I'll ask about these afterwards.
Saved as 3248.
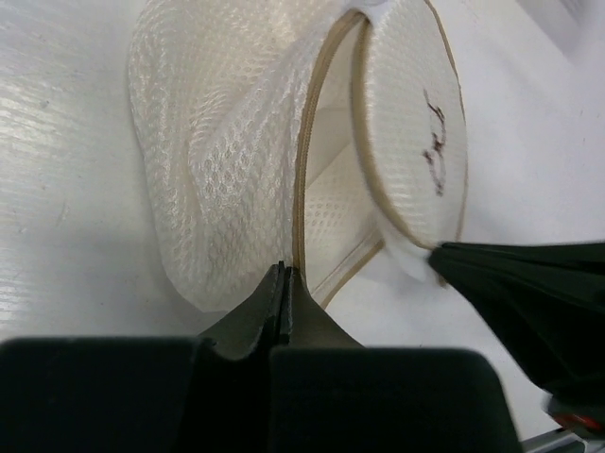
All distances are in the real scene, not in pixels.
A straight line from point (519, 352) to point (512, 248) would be 2.0 in long.
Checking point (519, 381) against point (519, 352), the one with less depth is point (519, 352).
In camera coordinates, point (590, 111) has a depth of 18.6 in.
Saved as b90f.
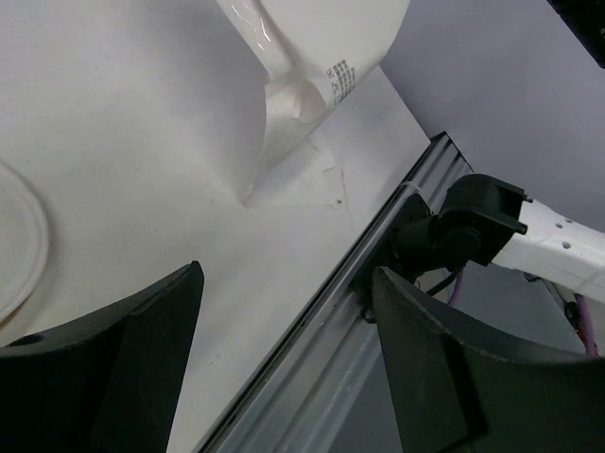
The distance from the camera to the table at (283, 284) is 14.3 in.
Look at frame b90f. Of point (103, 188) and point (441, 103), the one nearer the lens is point (103, 188).
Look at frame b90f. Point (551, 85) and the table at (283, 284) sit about 19.0 in from each other.
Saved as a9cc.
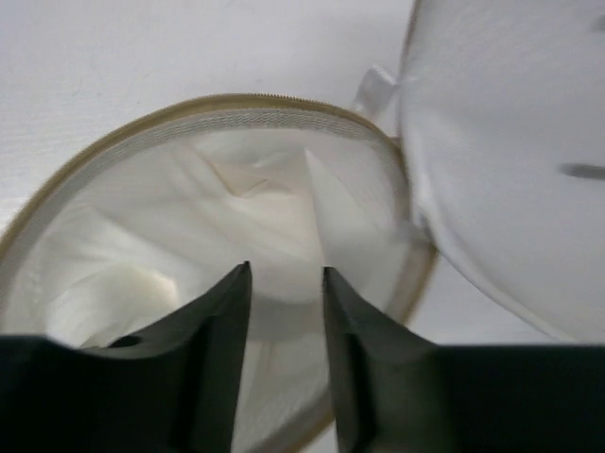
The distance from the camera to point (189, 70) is 11.1 in.
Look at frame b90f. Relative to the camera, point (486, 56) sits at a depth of 21.5 in.
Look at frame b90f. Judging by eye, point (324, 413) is 13.7 in from the camera.
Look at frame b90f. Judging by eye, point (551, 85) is 20.6 in from the camera.
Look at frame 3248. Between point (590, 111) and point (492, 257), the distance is 17.8 in.
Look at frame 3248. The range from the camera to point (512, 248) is 6.5 in.
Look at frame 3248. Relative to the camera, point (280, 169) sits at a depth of 6.5 in.
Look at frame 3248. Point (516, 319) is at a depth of 6.6 in.
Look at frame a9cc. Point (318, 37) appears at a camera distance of 12.5 in.
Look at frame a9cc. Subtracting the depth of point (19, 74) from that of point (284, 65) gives 2.4 in.
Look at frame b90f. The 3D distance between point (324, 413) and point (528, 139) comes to 20.5 in.
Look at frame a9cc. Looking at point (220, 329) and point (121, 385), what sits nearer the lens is point (121, 385).
